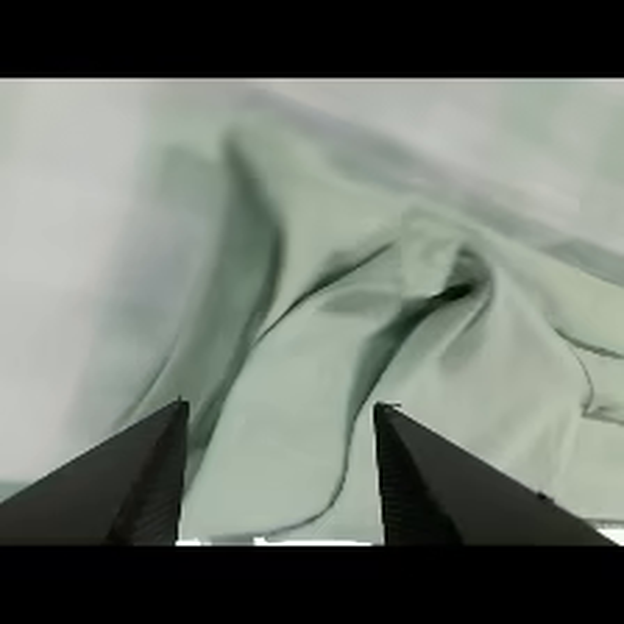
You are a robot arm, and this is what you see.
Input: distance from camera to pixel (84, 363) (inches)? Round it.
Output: 10 in
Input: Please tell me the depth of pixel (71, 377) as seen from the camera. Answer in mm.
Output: 250 mm
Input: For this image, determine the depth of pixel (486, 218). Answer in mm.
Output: 340 mm
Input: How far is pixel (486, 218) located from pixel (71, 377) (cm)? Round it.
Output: 22 cm
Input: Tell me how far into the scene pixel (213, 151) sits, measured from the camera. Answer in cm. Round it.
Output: 25 cm
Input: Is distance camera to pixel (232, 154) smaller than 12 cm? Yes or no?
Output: no
